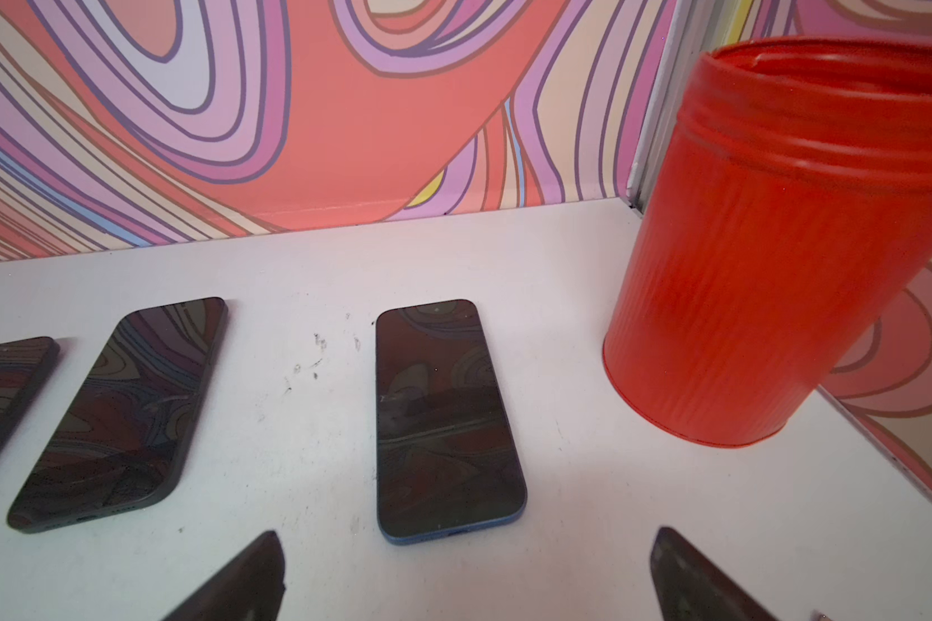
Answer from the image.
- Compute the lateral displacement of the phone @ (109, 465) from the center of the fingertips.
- Around 18.7 cm left.
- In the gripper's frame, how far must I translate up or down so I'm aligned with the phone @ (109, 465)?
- Move the gripper 5.5 cm down.
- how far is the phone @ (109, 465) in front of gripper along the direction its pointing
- Something like 8.1 cm.
